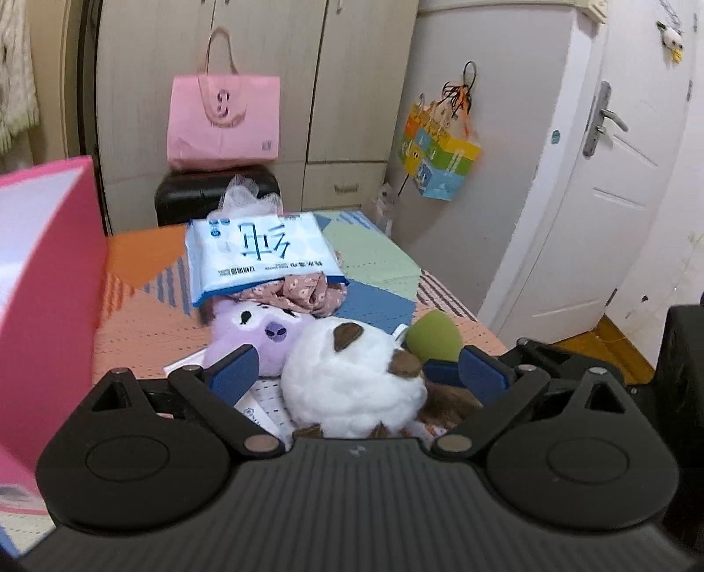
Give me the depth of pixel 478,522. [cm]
3.6 cm
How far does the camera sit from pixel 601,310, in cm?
125.9 cm
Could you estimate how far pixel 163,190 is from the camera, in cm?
74.3 cm
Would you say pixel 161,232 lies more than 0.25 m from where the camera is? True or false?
True
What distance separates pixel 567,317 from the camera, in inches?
44.9 in
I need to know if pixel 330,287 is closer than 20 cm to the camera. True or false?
False
